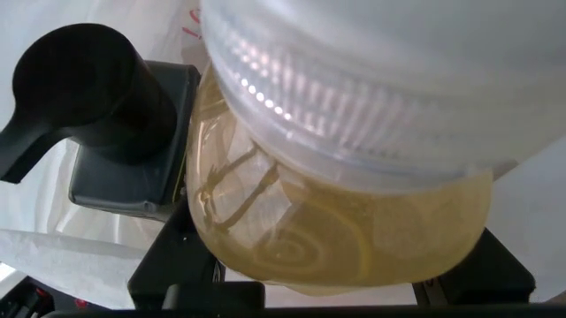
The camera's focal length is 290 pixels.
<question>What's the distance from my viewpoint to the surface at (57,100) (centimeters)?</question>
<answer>7.5</answer>
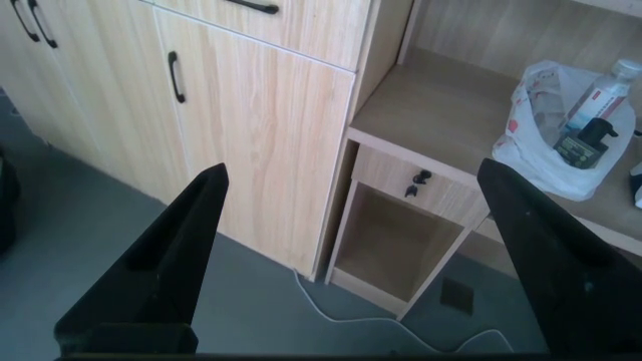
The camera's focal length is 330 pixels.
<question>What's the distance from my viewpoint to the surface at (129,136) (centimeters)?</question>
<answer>89.1</answer>
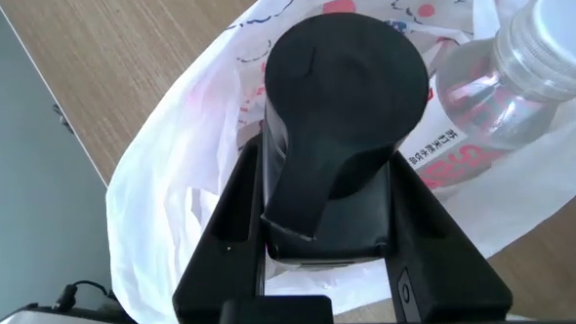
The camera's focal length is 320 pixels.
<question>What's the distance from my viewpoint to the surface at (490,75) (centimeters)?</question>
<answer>13.3</answer>
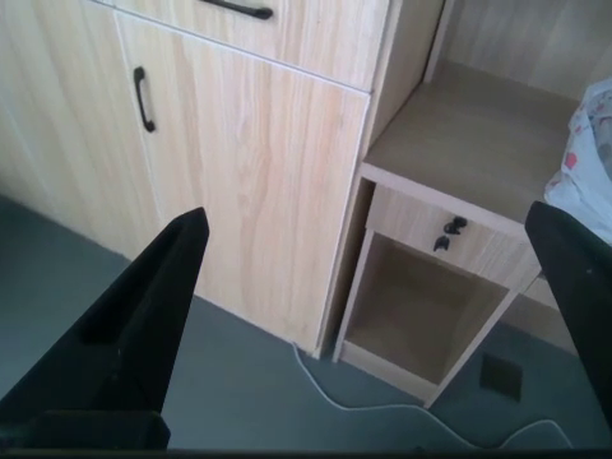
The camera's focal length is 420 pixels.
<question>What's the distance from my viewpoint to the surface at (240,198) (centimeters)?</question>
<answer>73.9</answer>
